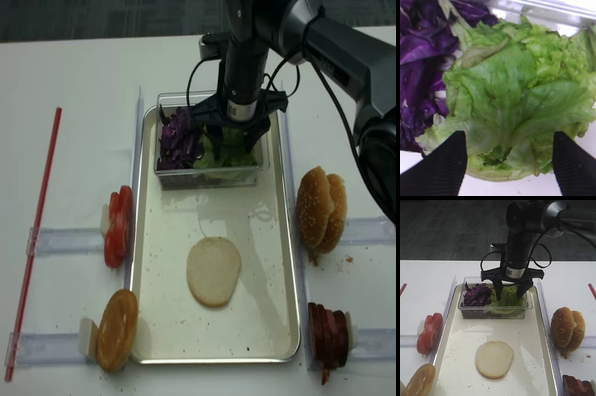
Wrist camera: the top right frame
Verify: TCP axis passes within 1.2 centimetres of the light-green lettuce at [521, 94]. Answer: No.
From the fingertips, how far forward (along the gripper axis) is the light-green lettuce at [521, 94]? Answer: Close to 0.015 metres.
